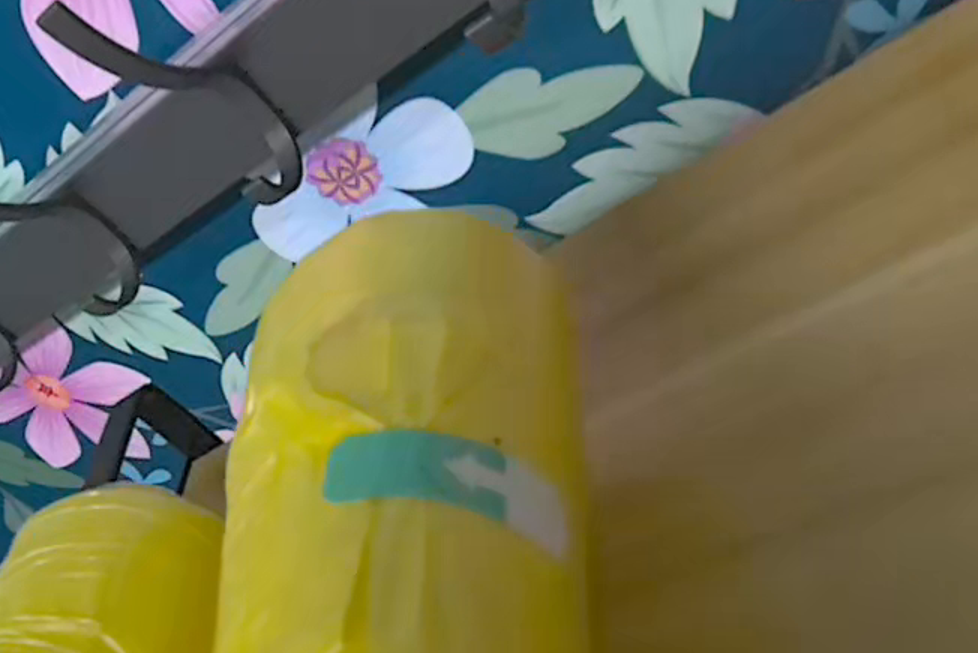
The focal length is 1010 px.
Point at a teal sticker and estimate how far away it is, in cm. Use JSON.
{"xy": [405, 463], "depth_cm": 10.9}
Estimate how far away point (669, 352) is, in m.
0.17
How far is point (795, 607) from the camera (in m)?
0.13
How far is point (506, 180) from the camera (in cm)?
33.1
